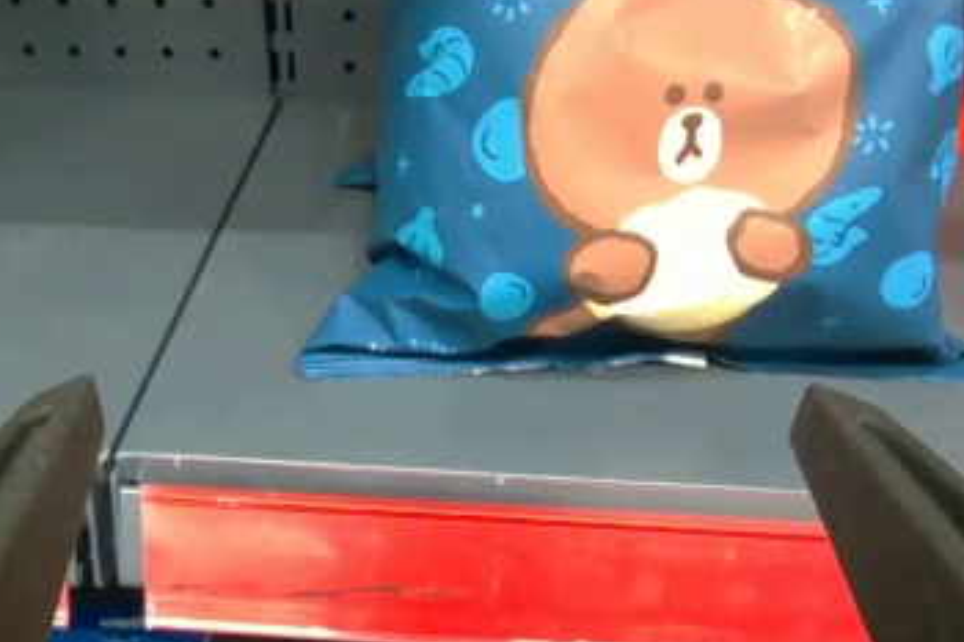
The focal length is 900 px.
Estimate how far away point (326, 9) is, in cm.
45.3
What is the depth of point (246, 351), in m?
0.29
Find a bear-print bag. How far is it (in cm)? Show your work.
Pixel: (665, 150)
Opposite edges: (375, 159), (957, 159)
Apparent size = 957 − 375 = 582 px
True size ≈ 16.7 cm
Distance = focal length × true size ÷ apparent size = 900 × 16.7 ÷ 582 = 25.8 cm
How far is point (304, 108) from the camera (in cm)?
46.1
